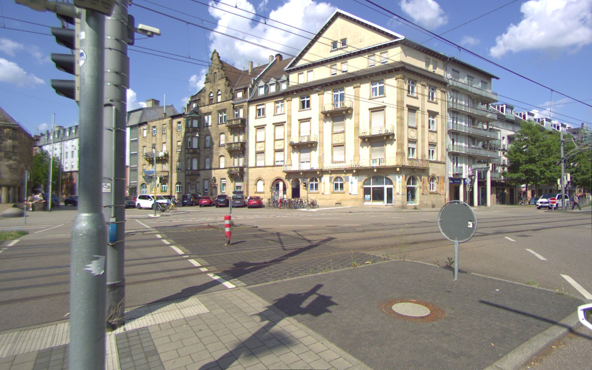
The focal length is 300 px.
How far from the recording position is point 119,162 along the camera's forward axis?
328 centimetres

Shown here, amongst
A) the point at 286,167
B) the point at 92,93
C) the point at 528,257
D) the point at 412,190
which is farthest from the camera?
the point at 286,167

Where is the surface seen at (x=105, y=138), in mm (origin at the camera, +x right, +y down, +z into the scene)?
(-2007, -483, 3166)

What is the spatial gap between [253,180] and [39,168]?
6248cm

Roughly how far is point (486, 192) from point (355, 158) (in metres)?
23.8

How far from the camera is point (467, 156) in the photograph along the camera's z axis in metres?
43.1

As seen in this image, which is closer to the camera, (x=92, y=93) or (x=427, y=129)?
(x=92, y=93)

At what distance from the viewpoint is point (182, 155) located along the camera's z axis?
2164 inches

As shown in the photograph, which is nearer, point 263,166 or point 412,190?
point 412,190

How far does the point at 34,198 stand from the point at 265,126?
90.9 ft

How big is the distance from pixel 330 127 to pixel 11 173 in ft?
104

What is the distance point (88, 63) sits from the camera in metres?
1.56

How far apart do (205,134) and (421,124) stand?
113ft

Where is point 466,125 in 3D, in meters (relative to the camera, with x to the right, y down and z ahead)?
(23.18, -8.16, 41.86)

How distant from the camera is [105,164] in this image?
3103 millimetres

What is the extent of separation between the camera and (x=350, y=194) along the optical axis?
37490 mm

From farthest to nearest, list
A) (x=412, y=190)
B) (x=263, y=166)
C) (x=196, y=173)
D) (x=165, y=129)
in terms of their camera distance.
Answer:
(x=165, y=129) → (x=196, y=173) → (x=263, y=166) → (x=412, y=190)

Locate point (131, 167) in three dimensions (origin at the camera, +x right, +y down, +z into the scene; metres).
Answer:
(-36.08, -4.12, 65.70)

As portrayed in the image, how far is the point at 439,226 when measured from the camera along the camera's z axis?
5.22 m

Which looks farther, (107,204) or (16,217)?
(16,217)

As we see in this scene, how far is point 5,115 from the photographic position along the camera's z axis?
24.7 meters

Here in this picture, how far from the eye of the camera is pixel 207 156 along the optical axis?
170ft

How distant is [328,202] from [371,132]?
990 centimetres
